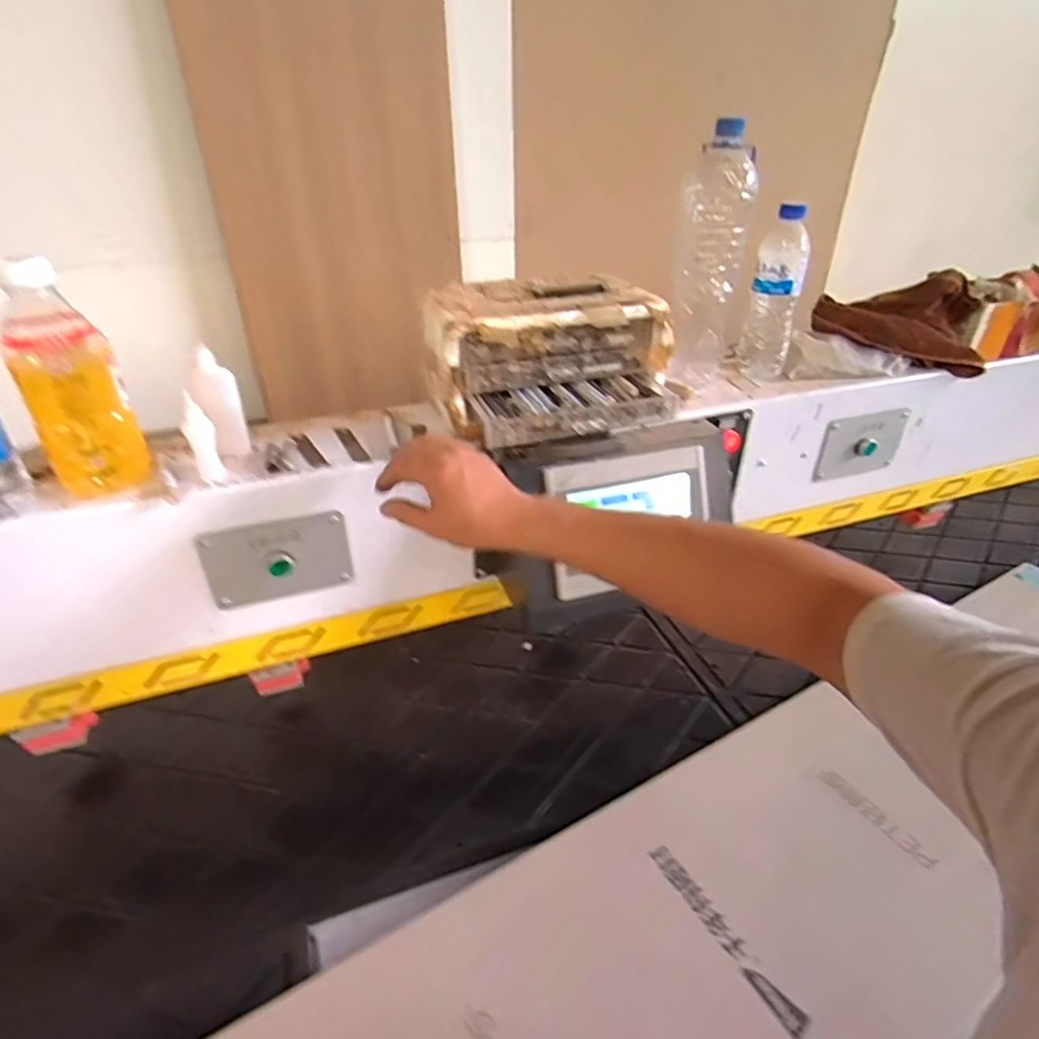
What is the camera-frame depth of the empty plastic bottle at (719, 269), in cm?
78.2
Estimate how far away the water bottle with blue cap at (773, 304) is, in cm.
83.0
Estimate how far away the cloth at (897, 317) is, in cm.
90.8
